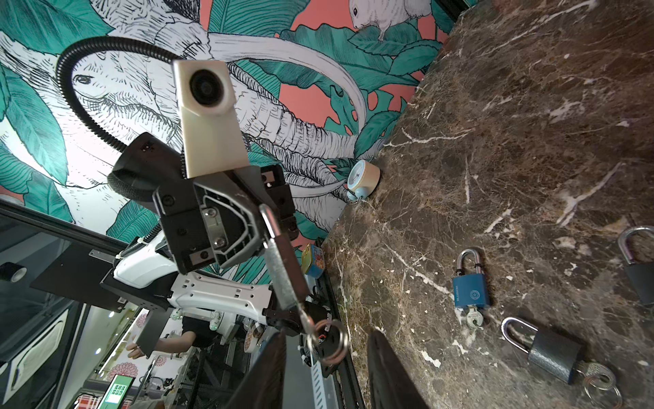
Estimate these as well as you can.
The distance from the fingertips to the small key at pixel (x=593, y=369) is 0.240 metres.
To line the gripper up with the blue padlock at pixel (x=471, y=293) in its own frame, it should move 0.177 metres to the right and 0.116 metres down.
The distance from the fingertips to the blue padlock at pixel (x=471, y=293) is 0.253 metres.
